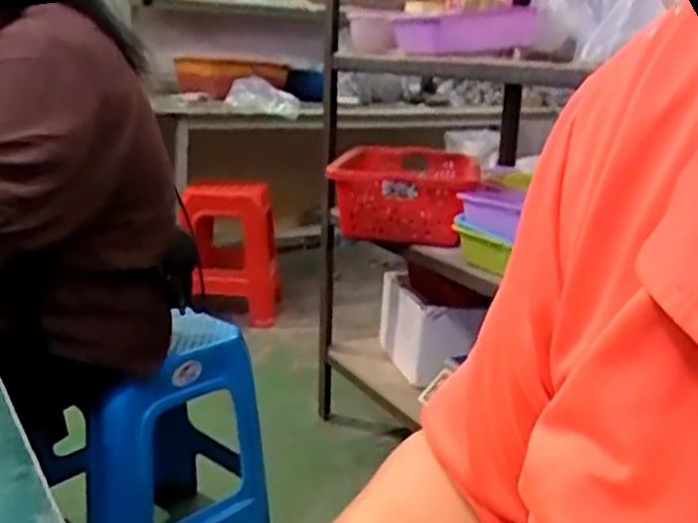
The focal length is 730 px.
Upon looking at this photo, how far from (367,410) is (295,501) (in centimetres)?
39.7

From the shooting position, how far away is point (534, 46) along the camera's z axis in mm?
1427

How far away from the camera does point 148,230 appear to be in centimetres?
103.3

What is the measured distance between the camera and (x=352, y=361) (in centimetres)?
185.0

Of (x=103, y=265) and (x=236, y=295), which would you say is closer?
(x=103, y=265)

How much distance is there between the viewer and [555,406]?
8.35 inches

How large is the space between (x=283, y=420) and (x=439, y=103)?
147.4 cm

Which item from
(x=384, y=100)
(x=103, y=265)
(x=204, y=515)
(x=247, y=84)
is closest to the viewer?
(x=103, y=265)

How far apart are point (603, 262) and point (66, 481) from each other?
1.419 metres

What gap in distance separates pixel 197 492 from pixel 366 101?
1511 millimetres

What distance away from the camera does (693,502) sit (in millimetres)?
178

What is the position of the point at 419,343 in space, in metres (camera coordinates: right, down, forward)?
(0.155, 0.181, 1.615)

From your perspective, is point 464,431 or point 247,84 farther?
point 247,84

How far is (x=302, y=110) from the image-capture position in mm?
2311

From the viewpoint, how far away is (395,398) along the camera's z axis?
176.3 centimetres

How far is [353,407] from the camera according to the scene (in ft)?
6.118

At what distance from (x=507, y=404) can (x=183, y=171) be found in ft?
6.183

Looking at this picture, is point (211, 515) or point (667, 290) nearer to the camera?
point (667, 290)

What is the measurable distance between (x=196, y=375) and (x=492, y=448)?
959 mm

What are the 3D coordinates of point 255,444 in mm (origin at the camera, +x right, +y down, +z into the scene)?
(-170, 332, 1322)

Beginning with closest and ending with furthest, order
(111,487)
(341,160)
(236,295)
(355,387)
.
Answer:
(111,487), (341,160), (355,387), (236,295)

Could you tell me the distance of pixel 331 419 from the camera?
1927mm

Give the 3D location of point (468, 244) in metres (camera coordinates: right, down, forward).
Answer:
(0.214, -0.031, 1.304)
